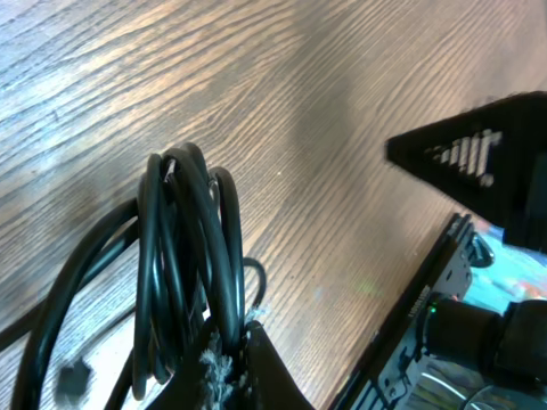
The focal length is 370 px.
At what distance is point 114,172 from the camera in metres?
0.208

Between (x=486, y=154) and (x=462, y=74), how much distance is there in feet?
1.091

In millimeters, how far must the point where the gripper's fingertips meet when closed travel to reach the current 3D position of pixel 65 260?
145

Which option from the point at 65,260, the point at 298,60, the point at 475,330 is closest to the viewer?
the point at 65,260

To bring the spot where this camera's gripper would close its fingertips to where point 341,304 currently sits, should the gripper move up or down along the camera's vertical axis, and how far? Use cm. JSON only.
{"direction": "down", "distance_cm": 6.2}

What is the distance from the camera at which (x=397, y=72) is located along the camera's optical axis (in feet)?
1.263

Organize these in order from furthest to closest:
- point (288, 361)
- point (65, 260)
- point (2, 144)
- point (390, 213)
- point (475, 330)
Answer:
point (390, 213) → point (475, 330) → point (288, 361) → point (65, 260) → point (2, 144)

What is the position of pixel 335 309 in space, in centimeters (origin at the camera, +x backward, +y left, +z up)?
(-35.6, -5.8, -9.8)

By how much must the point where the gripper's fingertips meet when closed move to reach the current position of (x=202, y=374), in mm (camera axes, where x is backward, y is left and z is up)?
(31, 3, 4)

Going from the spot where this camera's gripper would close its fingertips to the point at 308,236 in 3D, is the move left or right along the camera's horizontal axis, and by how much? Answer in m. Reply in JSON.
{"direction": "right", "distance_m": 0.039}

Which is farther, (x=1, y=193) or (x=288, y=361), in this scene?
(x=288, y=361)

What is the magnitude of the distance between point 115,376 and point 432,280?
353mm

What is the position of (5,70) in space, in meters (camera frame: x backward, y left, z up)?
(-0.168, 0.131, 0.066)

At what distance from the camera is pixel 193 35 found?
233 mm

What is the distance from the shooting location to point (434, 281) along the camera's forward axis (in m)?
0.436

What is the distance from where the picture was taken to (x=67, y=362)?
200 mm

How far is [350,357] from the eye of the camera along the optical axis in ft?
1.247

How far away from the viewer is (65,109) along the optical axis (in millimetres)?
187

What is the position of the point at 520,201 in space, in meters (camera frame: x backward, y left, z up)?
(-0.186, -0.116, 0.002)

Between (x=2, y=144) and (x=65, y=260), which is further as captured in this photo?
(x=65, y=260)

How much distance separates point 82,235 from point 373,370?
31.3cm

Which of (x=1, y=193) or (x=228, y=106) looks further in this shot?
(x=228, y=106)

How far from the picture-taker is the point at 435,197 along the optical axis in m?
0.464

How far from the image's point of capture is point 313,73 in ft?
1.010

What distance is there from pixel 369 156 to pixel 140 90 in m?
0.232

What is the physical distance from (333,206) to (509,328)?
18.2 centimetres

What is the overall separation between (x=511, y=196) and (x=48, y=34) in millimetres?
245
